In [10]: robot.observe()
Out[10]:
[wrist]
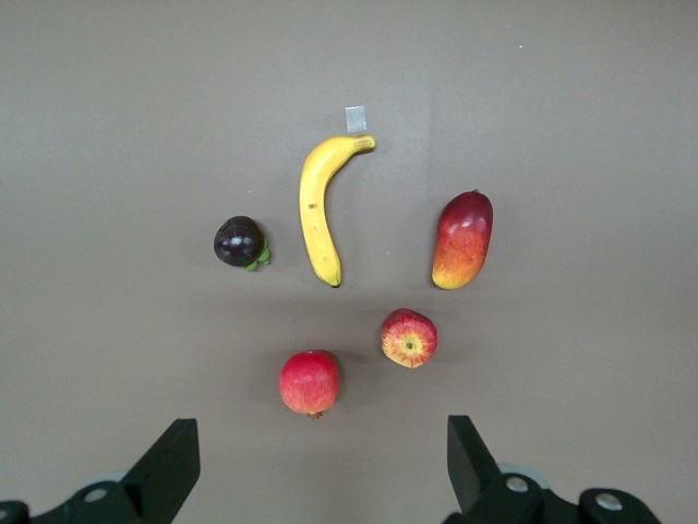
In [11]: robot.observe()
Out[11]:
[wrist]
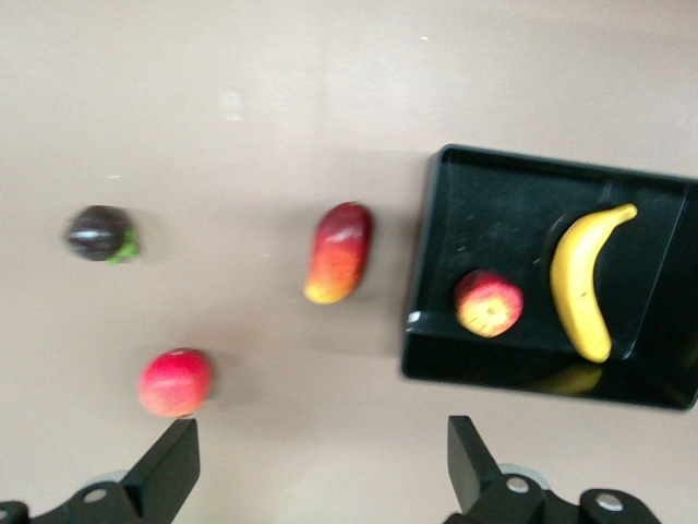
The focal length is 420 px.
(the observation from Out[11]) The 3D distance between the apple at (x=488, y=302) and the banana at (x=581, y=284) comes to 11.8 cm.
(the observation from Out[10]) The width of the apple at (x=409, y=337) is 7.0 cm.
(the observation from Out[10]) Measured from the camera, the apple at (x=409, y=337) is 51.0 cm away.
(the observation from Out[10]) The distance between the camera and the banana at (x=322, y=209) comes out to 51.5 cm.
